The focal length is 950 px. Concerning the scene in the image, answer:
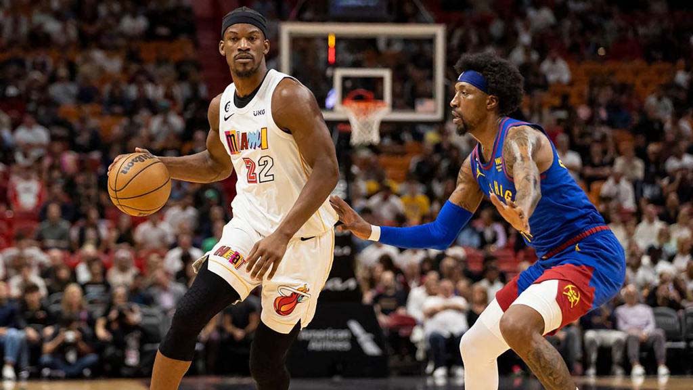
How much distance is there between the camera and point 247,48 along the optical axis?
4957 mm

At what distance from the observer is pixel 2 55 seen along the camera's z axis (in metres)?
17.6

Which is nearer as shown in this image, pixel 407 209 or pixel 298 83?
pixel 298 83

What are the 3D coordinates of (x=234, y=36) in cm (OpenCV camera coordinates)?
(-58, -82, 498)

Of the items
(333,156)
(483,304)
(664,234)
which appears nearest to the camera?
(333,156)

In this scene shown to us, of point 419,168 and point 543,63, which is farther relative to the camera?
point 543,63

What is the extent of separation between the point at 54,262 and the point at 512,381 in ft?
19.5

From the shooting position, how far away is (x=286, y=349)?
513cm

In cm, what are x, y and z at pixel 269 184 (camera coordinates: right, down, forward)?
(-40, -5, 499)

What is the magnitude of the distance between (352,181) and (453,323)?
3.11 m

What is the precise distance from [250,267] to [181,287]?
311 inches

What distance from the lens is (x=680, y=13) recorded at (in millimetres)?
21406

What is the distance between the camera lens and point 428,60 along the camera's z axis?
1227 cm

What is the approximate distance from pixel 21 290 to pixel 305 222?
7.94m

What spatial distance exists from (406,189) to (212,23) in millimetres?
7675

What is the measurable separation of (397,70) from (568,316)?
25.4ft

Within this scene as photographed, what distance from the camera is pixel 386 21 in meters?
11.8

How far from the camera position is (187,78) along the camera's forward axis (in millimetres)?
17797

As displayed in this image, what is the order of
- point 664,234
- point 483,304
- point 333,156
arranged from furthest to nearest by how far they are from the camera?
point 664,234
point 483,304
point 333,156

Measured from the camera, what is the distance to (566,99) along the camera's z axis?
59.0 feet

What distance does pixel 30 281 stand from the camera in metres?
11.8

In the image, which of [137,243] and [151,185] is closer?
[151,185]

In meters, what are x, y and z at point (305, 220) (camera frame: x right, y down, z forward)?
(-0.20, 0.13, 4.77)
